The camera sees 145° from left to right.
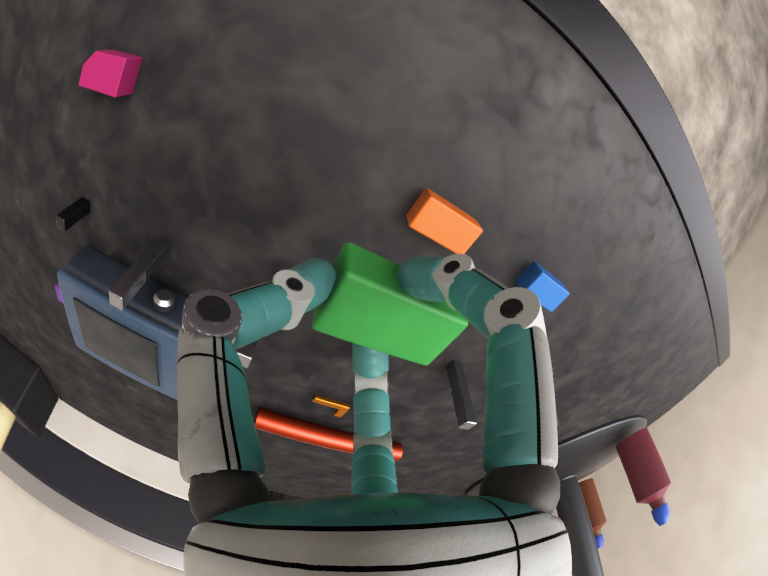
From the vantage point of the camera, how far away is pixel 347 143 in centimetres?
20.8

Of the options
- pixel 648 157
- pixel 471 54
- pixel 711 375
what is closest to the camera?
pixel 471 54

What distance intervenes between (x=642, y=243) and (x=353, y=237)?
336 millimetres

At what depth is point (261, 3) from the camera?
0.13 m

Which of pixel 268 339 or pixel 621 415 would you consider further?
pixel 621 415

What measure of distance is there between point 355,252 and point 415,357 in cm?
5.1

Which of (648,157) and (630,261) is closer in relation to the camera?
(648,157)

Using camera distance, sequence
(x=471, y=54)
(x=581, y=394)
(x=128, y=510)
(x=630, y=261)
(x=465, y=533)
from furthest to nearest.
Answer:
(x=128, y=510) > (x=581, y=394) > (x=630, y=261) > (x=471, y=54) > (x=465, y=533)

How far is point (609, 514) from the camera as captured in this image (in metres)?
1.43

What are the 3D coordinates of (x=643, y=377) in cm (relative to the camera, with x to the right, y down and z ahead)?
(56.7, 19.6, 47.2)

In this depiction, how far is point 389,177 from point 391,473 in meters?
0.20

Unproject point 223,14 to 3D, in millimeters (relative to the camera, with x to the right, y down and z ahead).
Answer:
(-117, -199, 134)

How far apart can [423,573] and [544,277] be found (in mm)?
289

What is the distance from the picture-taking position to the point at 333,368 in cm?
36.6

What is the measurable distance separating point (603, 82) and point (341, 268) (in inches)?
10.54

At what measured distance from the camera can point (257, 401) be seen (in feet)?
1.36

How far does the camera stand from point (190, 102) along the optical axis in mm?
173

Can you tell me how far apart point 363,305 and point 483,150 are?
0.18m

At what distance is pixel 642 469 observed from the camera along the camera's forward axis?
1.583ft

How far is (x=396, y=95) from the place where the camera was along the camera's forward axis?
0.615 feet

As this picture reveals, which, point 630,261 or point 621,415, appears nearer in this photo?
point 630,261

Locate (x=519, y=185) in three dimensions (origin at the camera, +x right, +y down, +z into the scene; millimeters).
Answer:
(116, -87, 231)

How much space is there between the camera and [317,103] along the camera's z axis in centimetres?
18.8
